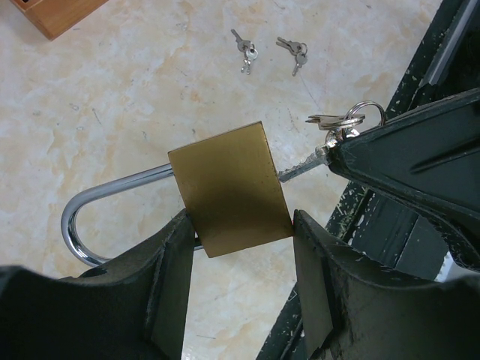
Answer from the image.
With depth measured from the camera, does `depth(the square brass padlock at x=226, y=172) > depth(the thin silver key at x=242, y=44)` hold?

no

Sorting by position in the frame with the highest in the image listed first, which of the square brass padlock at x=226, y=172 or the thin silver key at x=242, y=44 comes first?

the thin silver key

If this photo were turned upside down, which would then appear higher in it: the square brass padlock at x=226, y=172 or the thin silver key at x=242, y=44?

the square brass padlock

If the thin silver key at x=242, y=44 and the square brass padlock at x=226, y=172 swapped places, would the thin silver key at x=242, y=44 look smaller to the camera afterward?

no

